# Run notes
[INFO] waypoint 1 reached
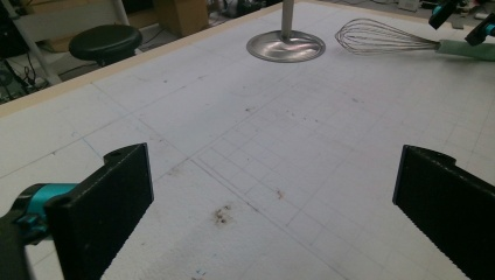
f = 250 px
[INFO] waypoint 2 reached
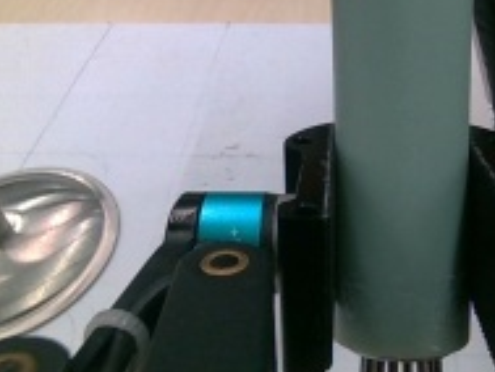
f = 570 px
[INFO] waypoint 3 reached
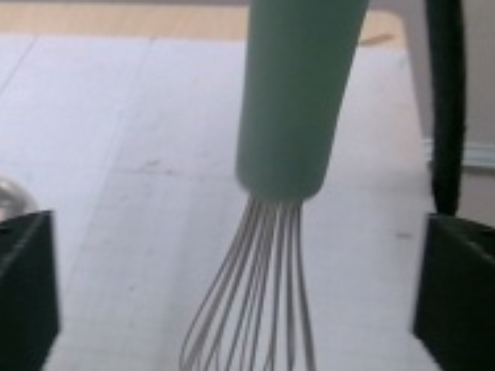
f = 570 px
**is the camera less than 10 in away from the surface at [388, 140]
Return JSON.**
{"answer": false}

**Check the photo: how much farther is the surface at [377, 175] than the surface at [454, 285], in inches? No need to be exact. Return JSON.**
{"answer_in": 14}

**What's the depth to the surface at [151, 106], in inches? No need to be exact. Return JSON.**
{"answer_in": 20}

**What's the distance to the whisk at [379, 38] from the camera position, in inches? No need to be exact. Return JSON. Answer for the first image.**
{"answer_in": 20}

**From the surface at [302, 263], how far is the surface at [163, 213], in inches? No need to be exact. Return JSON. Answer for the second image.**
{"answer_in": 14}

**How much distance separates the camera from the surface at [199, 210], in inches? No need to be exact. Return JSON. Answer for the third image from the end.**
{"answer_in": 9}

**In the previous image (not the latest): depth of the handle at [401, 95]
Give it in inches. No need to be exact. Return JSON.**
{"answer_in": 3}

